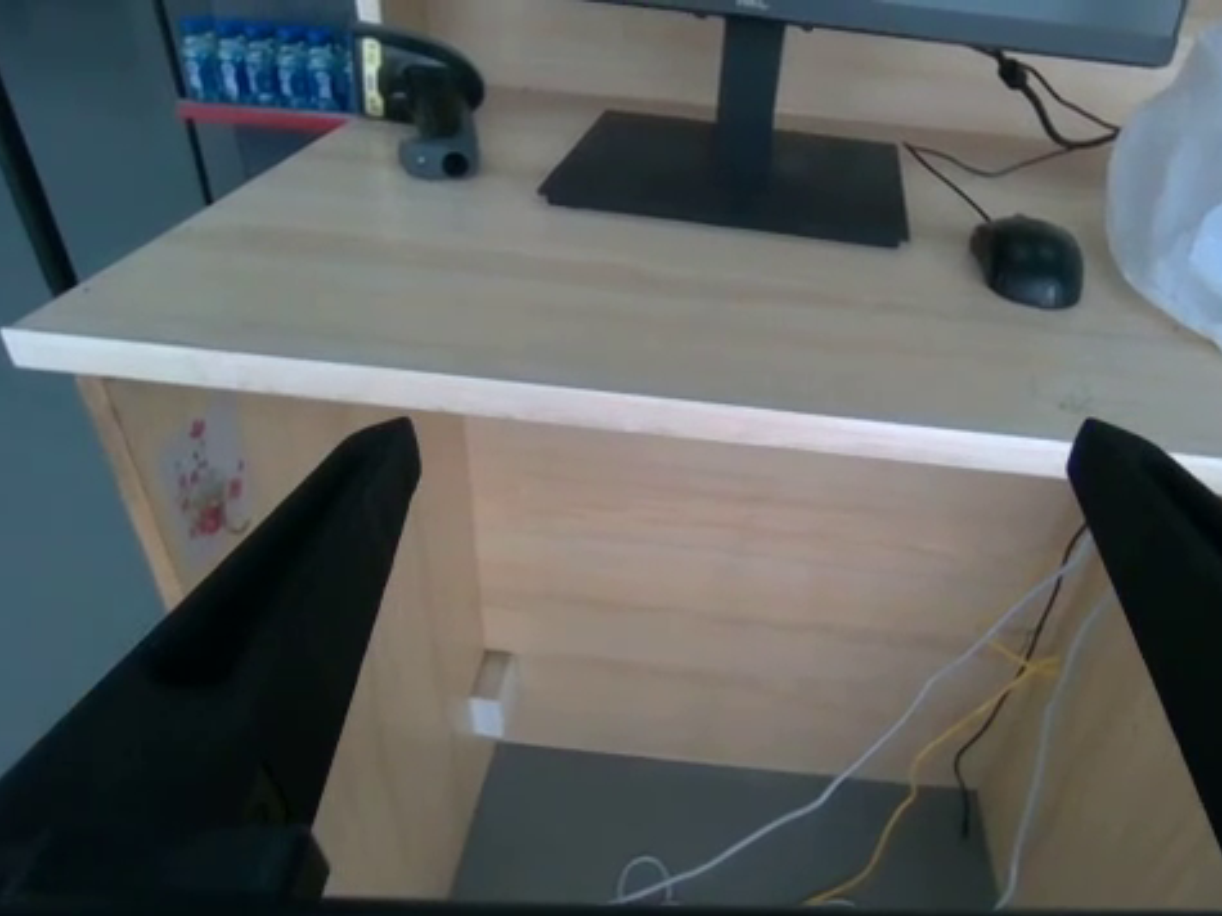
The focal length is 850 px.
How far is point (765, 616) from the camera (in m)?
1.061
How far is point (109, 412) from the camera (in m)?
0.395
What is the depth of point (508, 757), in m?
1.241
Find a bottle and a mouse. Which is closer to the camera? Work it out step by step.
Bottle: pixel (240, 91), depth ~ 124.8 cm
Mouse: pixel (1030, 253), depth ~ 45.5 cm
Depths: 45.5 < 124.8
Closer to the camera: mouse
